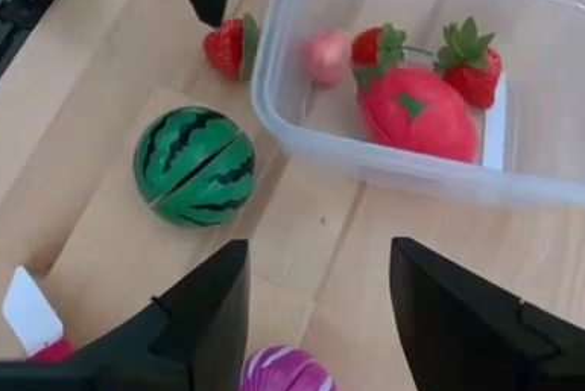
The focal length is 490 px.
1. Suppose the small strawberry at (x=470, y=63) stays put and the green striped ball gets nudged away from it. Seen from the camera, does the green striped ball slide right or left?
left
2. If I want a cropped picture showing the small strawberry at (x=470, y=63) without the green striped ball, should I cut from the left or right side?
left
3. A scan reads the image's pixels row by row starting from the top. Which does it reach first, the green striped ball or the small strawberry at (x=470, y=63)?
the small strawberry
